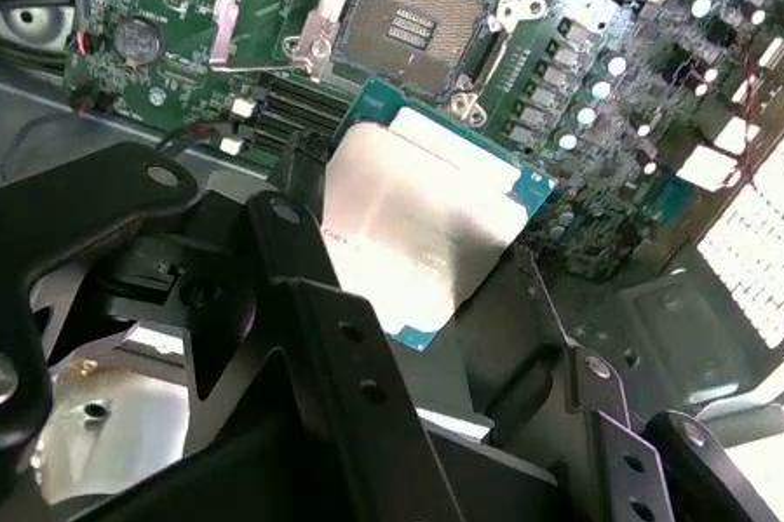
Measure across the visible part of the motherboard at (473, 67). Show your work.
True span ≈ 31.2 cm
Endpoints: (67, 67), (755, 67)
Apparent span = 755 - 67 = 688 px
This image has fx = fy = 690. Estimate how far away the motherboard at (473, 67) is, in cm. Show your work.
Depth = focal length × true span / apparent span = 690 × 31.2 / 688 = 31.3 cm
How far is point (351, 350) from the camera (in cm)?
8.7
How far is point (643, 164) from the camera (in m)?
0.343
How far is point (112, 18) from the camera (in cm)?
30.7
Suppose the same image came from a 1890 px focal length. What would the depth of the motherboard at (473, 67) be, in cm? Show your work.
Depth = focal length × true span / apparent span = 1890 × 31.2 / 688 = 85.7 cm
